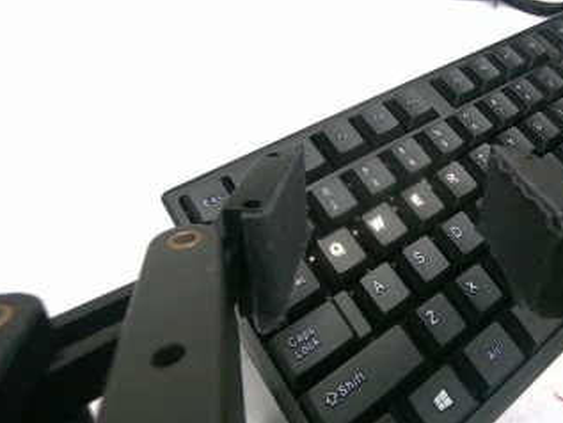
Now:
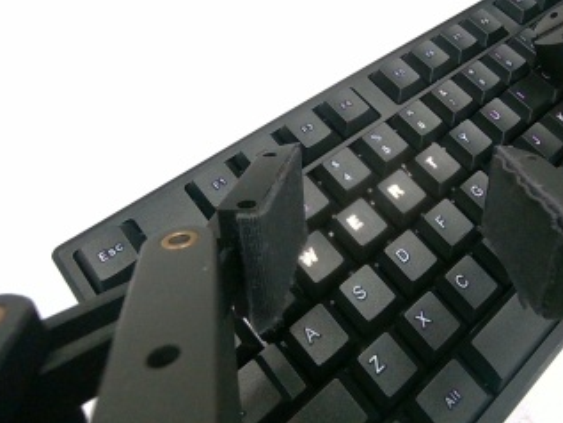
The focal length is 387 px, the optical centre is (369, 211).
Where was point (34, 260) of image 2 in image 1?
[134, 204]
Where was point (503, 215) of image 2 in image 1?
on the gripper
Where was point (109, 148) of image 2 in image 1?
[198, 118]
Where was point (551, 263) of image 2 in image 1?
on the gripper
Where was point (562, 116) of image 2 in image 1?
out of view
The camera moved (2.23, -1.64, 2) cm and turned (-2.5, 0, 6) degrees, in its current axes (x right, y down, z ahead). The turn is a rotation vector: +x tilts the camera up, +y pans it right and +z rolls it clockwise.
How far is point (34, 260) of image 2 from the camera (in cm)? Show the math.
Same point in image 1: (134, 204)
Lens distortion: small
With the camera's turn undone = (134, 204) rotated by (2.5, 0, -6) degrees = (134, 212)
Disparity in x = 134 - 34 = 100 px
Pixels from centre = 134 - 369 = -235 px
Depth = (focal length * move right - pixels from centre * move ahead) / disparity = (387 * 2.23 - (-235) * 2) / 100 = (863.01 - (-470)) / 100 = 1333.01 / 100 = 13.3 cm
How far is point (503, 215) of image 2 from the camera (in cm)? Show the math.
Same point in image 1: it moves with the camera, so can't triangulate
Estimated depth ≈ 9.8 cm
